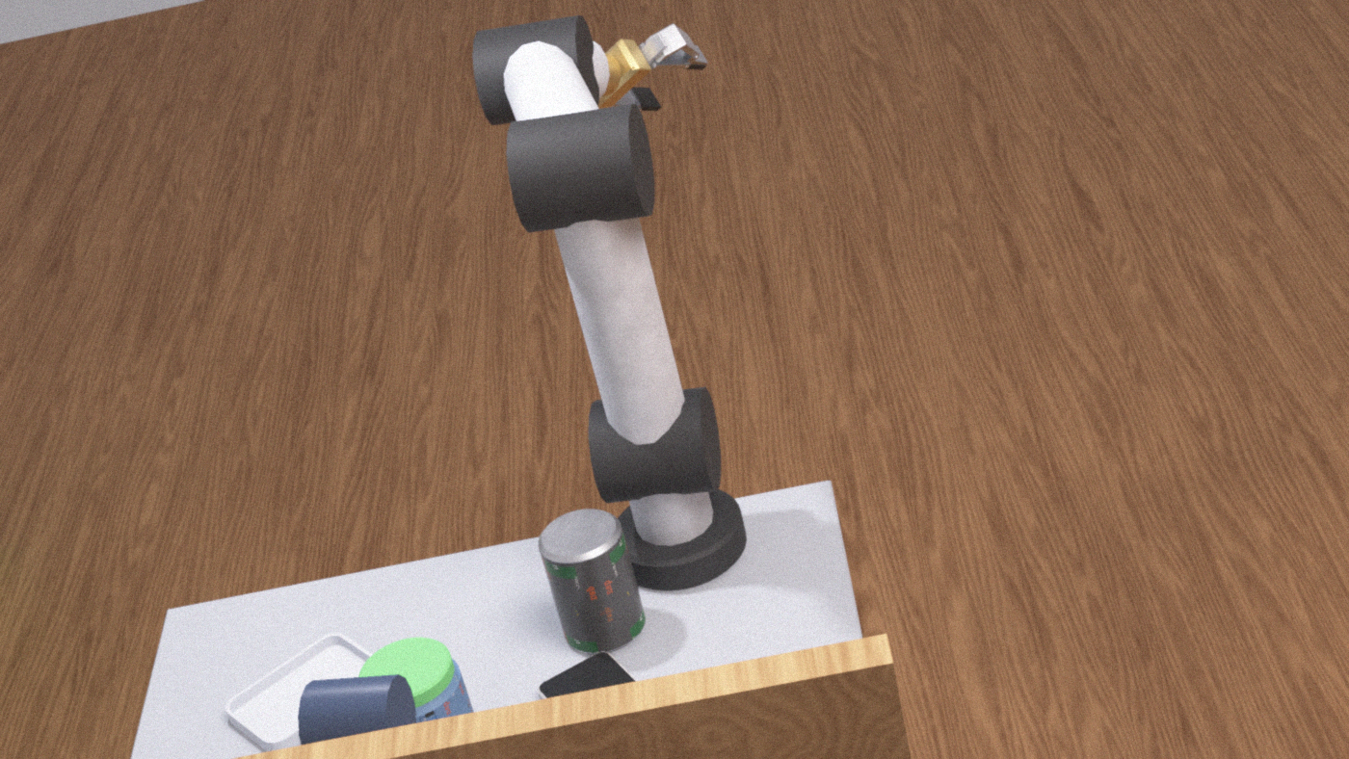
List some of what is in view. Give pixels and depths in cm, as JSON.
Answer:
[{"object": "tray", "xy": [283, 689], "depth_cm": 189.4}]

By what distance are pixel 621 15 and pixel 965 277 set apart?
170.9 centimetres

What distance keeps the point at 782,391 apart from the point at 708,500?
1766mm

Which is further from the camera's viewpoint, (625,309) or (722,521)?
(722,521)

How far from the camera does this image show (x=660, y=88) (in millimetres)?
4855

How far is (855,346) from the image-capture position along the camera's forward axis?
3.752 metres

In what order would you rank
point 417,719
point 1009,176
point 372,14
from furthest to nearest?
point 372,14 > point 1009,176 > point 417,719

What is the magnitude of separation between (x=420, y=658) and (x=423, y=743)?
2.674 feet

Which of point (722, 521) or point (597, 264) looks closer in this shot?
point (597, 264)

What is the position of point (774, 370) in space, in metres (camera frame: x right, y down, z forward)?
(0.177, -0.016, 3.739)

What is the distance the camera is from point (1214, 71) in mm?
4364

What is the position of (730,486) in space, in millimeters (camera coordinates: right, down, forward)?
(93, 177, 3466)

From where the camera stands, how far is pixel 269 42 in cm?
560.8

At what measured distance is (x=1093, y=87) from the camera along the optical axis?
14.490 feet

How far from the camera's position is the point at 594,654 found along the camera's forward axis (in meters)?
1.839

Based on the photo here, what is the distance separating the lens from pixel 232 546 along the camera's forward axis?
11.859 ft

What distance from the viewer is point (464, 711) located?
1.732m

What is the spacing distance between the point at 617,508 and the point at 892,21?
1.868m
